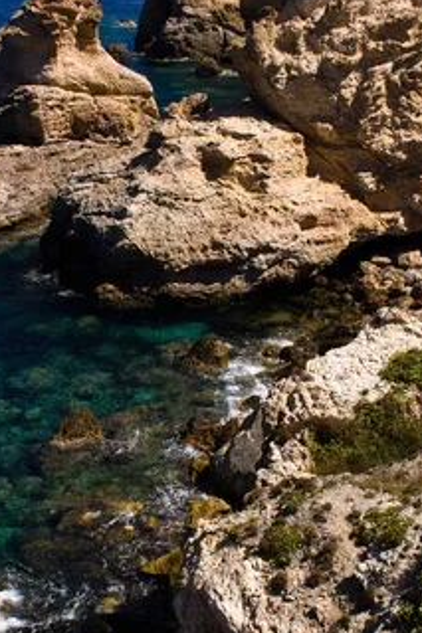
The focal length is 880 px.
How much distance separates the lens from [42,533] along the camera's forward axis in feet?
68.7

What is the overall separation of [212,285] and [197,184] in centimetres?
357

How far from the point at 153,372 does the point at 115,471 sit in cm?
548

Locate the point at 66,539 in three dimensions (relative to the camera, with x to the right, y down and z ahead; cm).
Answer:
(-345, 531, 2063)

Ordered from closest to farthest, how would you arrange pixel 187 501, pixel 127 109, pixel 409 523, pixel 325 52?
pixel 409 523, pixel 187 501, pixel 325 52, pixel 127 109

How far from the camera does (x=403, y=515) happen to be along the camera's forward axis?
45.5 feet

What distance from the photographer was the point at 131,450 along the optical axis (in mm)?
23999

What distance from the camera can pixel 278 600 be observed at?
1314 cm

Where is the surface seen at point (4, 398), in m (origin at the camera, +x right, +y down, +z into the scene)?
(-6.30, 2.52, 26.81)

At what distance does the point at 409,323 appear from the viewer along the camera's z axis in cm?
2008

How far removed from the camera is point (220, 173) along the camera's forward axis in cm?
3179

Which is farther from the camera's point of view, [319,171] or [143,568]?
[319,171]

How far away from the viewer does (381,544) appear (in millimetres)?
13438

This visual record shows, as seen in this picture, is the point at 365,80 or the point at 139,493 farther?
the point at 365,80

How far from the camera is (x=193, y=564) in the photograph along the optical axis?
47.7 feet

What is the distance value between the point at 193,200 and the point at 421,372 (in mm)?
14638

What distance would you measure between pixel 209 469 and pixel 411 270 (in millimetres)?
12819

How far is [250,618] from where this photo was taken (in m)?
13.0

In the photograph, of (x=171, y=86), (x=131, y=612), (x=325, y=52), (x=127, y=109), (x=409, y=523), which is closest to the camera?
(x=409, y=523)

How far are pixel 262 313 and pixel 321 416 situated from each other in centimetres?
1394

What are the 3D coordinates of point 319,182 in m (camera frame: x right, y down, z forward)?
(4.00, -4.87, 32.81)

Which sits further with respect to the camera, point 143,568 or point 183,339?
point 183,339

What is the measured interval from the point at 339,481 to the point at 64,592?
736cm
